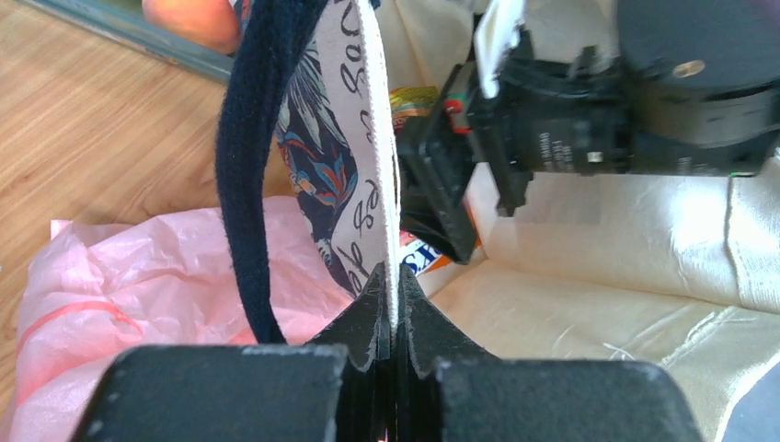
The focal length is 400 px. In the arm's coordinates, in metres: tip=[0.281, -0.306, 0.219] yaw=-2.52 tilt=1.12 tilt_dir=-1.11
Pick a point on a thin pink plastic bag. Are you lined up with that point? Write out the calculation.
Thin pink plastic bag: at (131, 287)
Where the gripper would land if lowered straight down: (326, 286)
Offset right in the image ≈ -0.116 m
Offset up in the image ≈ -0.006 m
Image right, in the arm's axes = (cos(yaw), sin(yaw)) = (cos(-2.52), sin(-2.52)) = (-0.813, -0.582)
Image up, in the arm's axes = (-sin(yaw), cos(yaw)) = (0.582, -0.813)
Move = offset right × image right + offset up × image up = -0.116 × (-0.813, -0.582) + (-0.006) × (0.582, -0.813) = (0.091, 0.072) m
New position = tip + move = (0.281, -0.306) + (0.091, 0.072) = (0.372, -0.234) m
Length of the move = √(0.091² + 0.072²) = 0.116 m
Lined up (within 0.02 m)? 0.116 ≥ 0.02, so no
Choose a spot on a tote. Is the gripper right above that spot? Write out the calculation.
Tote: at (626, 271)
Where the gripper would land if lowered straight down: (326, 286)
Offset right in the image ≈ 0.200 m
Offset up in the image ≈ 0.013 m
Image right, in the arm's axes = (cos(yaw), sin(yaw)) = (cos(-2.52), sin(-2.52)) = (-0.813, -0.582)
Image up, in the arm's axes = (-sin(yaw), cos(yaw)) = (0.582, -0.813)
Move = offset right × image right + offset up × image up = 0.200 × (-0.813, -0.582) + 0.013 × (0.582, -0.813) = (-0.155, -0.127) m
New position = tip + move = (0.281, -0.306) + (-0.155, -0.127) = (0.126, -0.433) m
Length of the move = √((-0.155)² + (-0.127)²) = 0.200 m
Lined up (within 0.02 m)? 0.200 ≥ 0.02, so no
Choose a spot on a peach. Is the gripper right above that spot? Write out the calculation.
Peach: at (201, 20)
Where the gripper would land if lowered straight down: (326, 286)
Offset right in the image ≈ -0.102 m
Offset up in the image ≈ 0.181 m
Image right, in the arm's axes = (cos(yaw), sin(yaw)) = (cos(-2.52), sin(-2.52)) = (-0.813, -0.582)
Image up, in the arm's axes = (-sin(yaw), cos(yaw)) = (0.582, -0.813)
Move = offset right × image right + offset up × image up = -0.102 × (-0.813, -0.582) + 0.181 × (0.582, -0.813) = (0.188, -0.088) m
New position = tip + move = (0.281, -0.306) + (0.188, -0.088) = (0.469, -0.394) m
Length of the move = √(0.188² + (-0.088)²) = 0.208 m
Lined up (within 0.02 m)? 0.208 ≥ 0.02, so no
